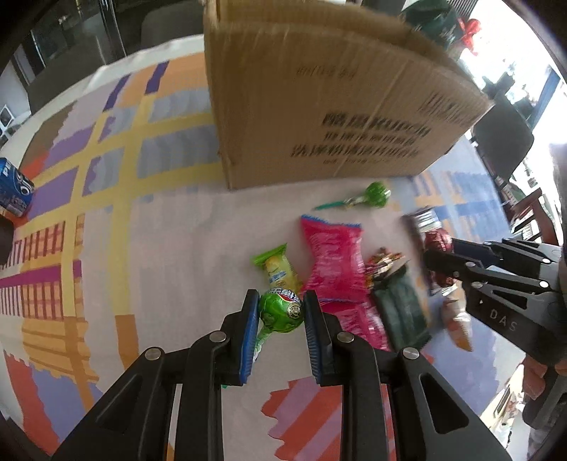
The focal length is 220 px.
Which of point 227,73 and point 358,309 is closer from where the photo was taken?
point 227,73

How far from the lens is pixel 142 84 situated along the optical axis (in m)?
0.25

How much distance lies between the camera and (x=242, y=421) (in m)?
0.14

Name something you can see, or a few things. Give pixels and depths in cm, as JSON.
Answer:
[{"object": "big brown cardboard box", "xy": [319, 106], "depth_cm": 11.1}, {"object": "green foil-wrapped lollipop", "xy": [281, 310], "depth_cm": 10.7}]

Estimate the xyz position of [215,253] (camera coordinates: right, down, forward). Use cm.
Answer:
(-5.5, 1.0, 17.9)

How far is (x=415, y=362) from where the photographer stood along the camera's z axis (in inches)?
2.14

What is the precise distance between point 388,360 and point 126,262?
0.693ft

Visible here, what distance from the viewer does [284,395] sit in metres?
0.15

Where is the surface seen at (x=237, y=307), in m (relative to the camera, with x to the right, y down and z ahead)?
(-0.035, 0.054, 0.168)

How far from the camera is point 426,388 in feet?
0.15

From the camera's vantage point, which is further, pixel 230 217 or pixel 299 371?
pixel 230 217

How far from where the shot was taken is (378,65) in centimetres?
8.0

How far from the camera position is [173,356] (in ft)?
0.21

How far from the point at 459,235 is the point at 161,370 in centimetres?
32.3

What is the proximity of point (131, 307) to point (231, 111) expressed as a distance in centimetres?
17.7

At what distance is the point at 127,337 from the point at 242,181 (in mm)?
177

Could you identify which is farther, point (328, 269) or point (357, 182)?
point (357, 182)

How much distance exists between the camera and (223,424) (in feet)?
0.44
